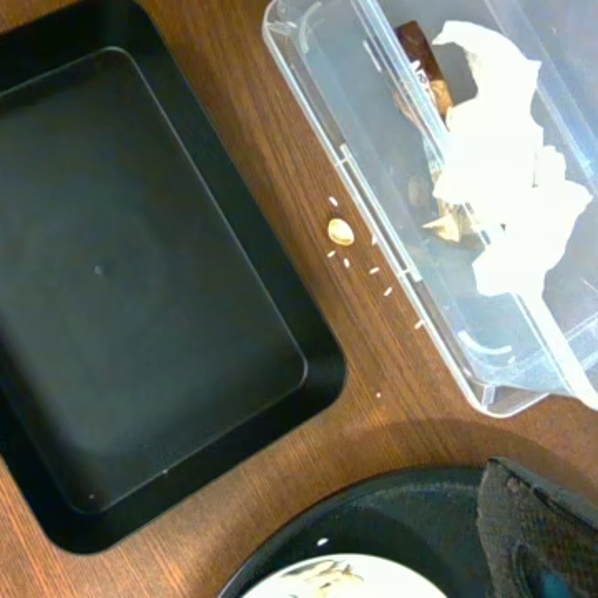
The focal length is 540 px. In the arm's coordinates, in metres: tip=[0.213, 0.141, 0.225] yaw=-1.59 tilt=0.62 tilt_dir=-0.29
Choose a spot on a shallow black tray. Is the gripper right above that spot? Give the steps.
Shallow black tray: at (117, 308)
Where the gripper would land: (147, 406)
Gap right in the picture ≈ -0.019 m
Gap up in the picture ≈ 0.059 m
Picture right, in the arm's axes = (cos(yaw), sin(yaw)) = (cos(-1.59), sin(-1.59)) = (-0.019, -1.000)
Picture up, in the arm's axes = (-sin(yaw), cos(yaw)) = (1.000, -0.019)
Move = gap right × picture right + gap up × picture up = -0.019 × (-0.019, -1.000) + 0.059 × (1.000, -0.019) = (0.059, 0.018) m
Target = tip + move = (0.213, 0.141) + (0.059, 0.018) = (0.272, 0.159) m
Length of the move = √(0.059² + 0.018²) = 0.062 m
Lined up (within 0.02 m)? 0.062 ≥ 0.02, so no
